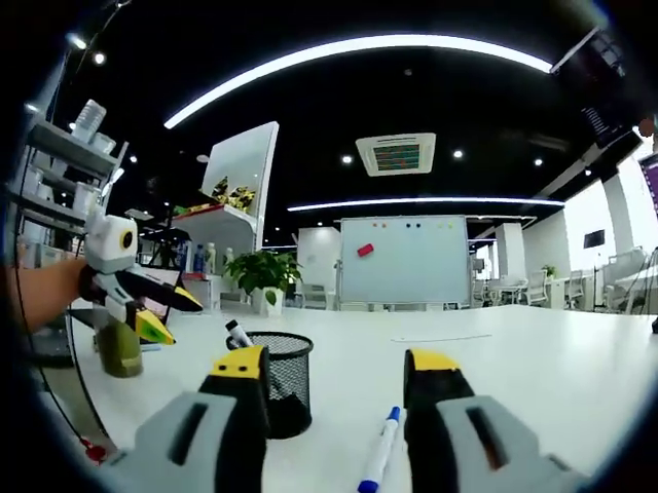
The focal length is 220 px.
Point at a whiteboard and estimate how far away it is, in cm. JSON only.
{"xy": [416, 264], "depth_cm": 135.4}
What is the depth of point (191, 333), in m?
0.456
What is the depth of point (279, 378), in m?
0.153
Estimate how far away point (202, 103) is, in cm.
152.7
